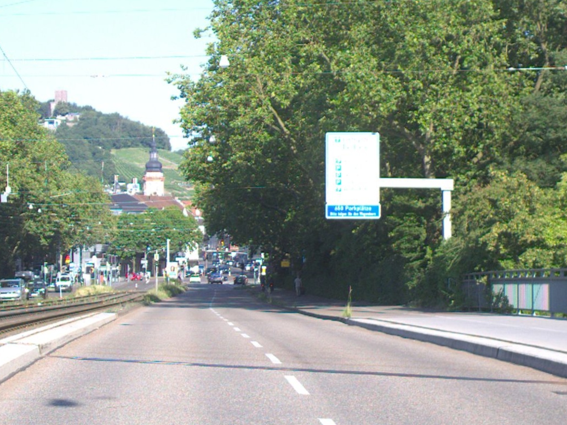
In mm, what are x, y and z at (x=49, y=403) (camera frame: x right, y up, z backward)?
(-2200, -1783, -17554)

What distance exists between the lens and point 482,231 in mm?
60529

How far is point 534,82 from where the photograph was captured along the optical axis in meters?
67.5

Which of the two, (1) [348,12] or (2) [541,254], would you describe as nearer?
(2) [541,254]

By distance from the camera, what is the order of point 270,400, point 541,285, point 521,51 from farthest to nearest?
point 521,51
point 541,285
point 270,400

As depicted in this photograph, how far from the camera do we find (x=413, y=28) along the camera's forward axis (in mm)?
68052

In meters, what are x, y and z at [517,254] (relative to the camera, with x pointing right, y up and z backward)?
(7.21, -1.30, -58.19)

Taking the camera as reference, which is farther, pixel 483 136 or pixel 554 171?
pixel 483 136

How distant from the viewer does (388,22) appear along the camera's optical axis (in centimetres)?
7061

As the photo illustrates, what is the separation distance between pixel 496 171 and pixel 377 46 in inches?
256

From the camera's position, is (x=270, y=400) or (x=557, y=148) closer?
(x=270, y=400)

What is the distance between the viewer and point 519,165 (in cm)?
6213

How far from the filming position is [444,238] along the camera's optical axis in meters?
72.2

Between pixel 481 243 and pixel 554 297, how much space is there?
11.2m

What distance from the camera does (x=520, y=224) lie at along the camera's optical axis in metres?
54.4

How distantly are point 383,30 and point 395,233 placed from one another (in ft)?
36.1

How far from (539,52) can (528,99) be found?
27.2ft

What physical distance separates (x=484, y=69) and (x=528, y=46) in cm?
613

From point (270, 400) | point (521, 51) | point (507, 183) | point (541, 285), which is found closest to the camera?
point (270, 400)

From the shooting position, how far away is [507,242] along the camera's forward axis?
179 feet

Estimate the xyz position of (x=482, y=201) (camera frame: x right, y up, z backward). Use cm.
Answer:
(634, 34, -6012)

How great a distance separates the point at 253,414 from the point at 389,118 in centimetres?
6038

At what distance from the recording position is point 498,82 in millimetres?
71689
